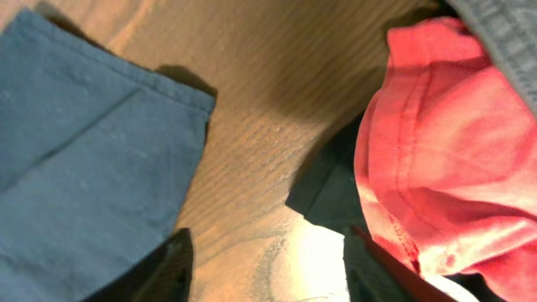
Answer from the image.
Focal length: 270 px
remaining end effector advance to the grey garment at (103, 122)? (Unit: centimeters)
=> 14.1 centimeters
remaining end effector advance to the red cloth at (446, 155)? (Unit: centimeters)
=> 3.3 centimeters
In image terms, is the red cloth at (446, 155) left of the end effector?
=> nope
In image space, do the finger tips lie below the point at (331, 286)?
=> nope
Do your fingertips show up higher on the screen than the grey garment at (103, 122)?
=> nope
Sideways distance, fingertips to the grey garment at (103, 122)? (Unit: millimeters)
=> left: 136 millimeters
